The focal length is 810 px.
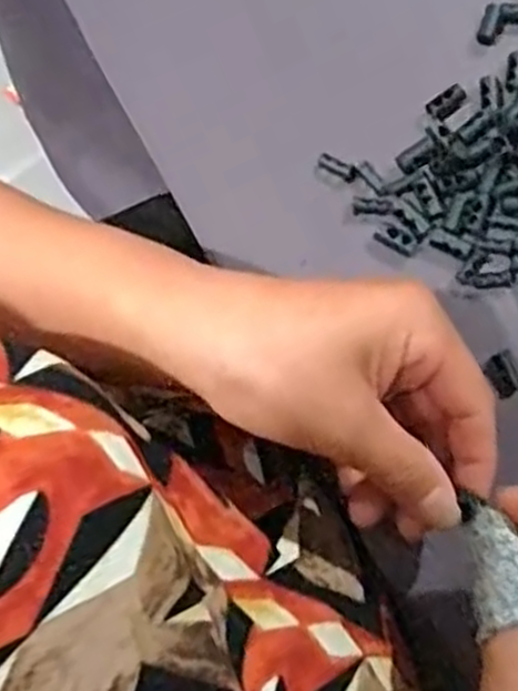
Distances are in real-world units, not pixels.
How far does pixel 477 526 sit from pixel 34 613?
0.143 meters

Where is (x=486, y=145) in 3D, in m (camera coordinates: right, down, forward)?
(0.104, -0.091, 0.351)

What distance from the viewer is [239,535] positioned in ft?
0.907

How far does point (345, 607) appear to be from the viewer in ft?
0.983

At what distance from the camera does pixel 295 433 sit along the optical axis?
272 mm

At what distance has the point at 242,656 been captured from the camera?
262 millimetres

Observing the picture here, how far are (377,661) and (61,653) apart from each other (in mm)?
134

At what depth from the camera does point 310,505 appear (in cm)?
32.2

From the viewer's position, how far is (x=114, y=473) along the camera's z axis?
0.228 metres

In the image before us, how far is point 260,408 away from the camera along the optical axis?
27.1cm

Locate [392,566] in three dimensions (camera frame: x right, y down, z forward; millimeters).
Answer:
(55, 87, 327)

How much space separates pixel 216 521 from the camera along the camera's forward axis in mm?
272

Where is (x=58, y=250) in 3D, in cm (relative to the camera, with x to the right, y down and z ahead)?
(-6.9, -3.5, 29.9)

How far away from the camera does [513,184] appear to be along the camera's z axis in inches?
13.65
